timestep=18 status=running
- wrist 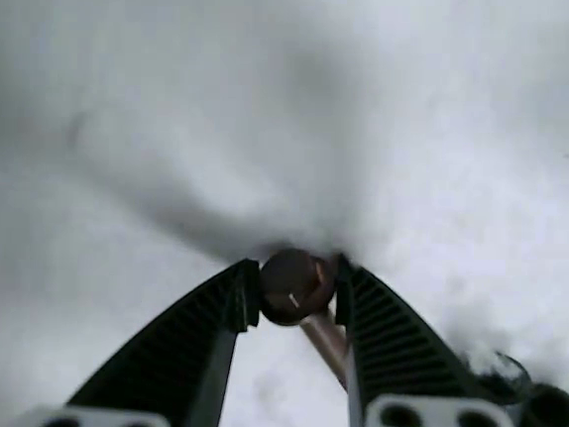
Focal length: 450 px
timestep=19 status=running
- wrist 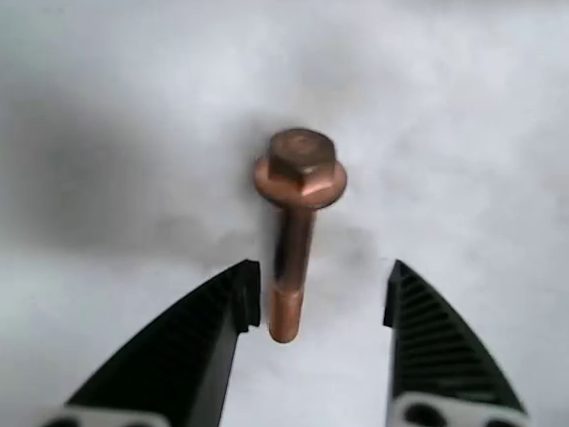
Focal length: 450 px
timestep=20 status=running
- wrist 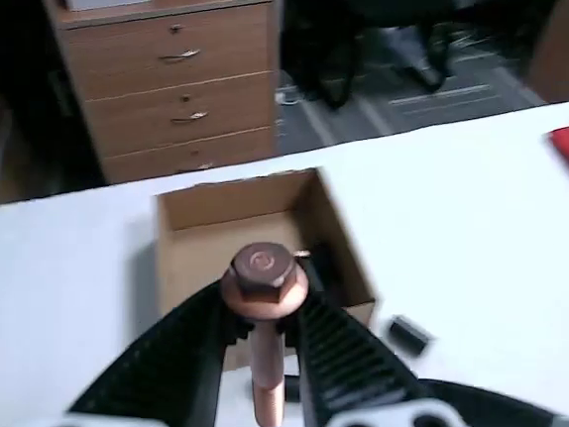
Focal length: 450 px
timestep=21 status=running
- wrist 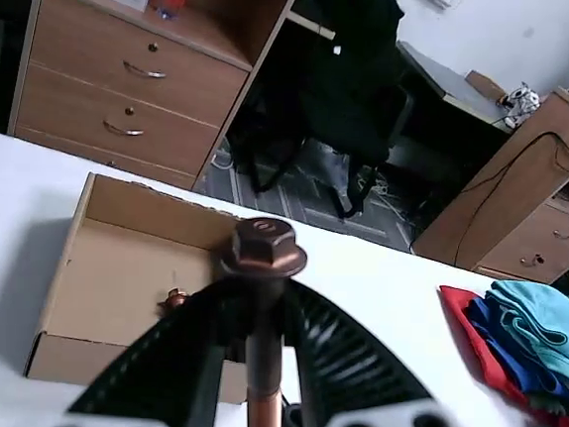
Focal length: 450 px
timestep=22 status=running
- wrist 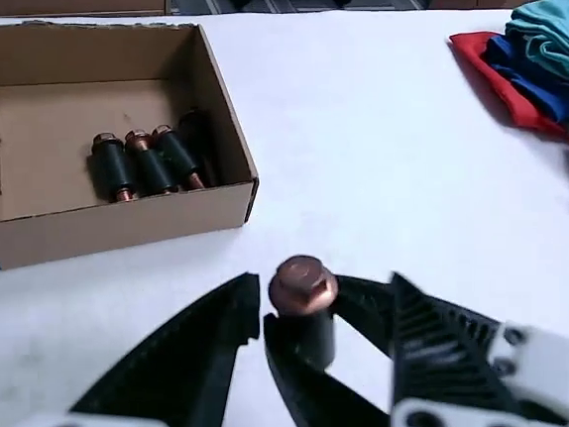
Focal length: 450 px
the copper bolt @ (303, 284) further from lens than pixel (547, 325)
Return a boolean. false
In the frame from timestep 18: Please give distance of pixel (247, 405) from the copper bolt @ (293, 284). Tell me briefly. They're about 7.4 cm apart.
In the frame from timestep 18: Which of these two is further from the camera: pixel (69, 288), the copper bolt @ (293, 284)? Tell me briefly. Pixel (69, 288) is the more distant one.
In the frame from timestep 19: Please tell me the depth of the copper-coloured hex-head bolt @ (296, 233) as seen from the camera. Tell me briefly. Its depth is about 12.0 cm.
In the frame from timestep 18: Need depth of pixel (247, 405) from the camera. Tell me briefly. About 17.7 cm.
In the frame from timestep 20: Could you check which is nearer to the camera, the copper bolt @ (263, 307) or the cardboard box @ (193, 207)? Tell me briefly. The copper bolt, it seems.
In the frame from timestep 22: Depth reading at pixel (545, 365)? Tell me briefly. That's 11.5 cm.
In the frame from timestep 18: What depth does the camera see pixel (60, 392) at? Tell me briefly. Its depth is about 18.8 cm.
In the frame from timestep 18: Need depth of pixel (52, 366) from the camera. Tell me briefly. Roughly 18.0 cm.
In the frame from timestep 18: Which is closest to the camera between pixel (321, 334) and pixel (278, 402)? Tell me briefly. Looks like pixel (321, 334).
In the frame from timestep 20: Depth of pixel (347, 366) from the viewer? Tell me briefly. Close to 9.3 cm.
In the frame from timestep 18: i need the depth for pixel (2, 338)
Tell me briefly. Close to 17.3 cm.
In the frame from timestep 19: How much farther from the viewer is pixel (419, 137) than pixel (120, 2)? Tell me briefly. Roughly 2.4 cm farther from the camera.
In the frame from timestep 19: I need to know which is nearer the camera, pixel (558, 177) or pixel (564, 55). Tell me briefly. Pixel (564, 55) is in front.
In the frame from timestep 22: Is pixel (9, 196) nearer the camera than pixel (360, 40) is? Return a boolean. true
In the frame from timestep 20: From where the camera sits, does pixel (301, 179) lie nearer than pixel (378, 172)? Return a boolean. true
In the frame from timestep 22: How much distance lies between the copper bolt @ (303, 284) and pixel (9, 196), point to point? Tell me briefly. That's roughly 23.6 cm.
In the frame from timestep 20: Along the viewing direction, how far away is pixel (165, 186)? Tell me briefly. 47.9 cm or so.
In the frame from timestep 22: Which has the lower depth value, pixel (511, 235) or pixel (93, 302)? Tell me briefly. That's pixel (93, 302).
